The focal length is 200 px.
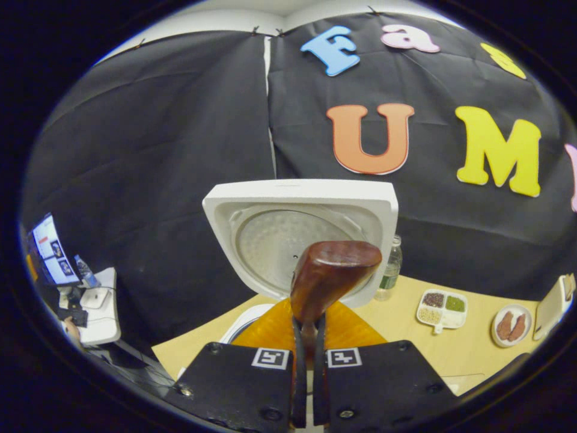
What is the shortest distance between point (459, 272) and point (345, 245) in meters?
0.73

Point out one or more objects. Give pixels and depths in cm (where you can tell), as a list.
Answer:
- white chopstick holder [552, 306]
- open lid [302, 231]: 19.9 cm
- water bottle [390, 270]
- spoon [333, 270]: 7.2 cm

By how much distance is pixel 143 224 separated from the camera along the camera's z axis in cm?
71.5

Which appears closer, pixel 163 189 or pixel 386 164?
pixel 386 164

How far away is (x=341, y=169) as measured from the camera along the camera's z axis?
68.7cm

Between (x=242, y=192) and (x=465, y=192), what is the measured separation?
2.138 ft

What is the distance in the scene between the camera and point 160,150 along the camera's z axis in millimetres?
708

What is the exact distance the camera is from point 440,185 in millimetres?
475

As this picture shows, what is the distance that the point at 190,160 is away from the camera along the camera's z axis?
0.81 meters

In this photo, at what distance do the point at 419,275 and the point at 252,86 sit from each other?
1155mm

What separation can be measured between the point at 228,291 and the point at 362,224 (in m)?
1.07

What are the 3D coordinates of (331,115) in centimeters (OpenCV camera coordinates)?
(15.5, -44.1, 63.0)

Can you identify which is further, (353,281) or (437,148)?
(437,148)

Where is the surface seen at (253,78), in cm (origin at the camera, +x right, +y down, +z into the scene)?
(-18.4, -73.8, 67.9)

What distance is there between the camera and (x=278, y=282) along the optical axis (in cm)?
25.8

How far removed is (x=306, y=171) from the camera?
76.1 cm

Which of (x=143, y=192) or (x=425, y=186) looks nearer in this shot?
(x=425, y=186)

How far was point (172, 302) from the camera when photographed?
819 millimetres
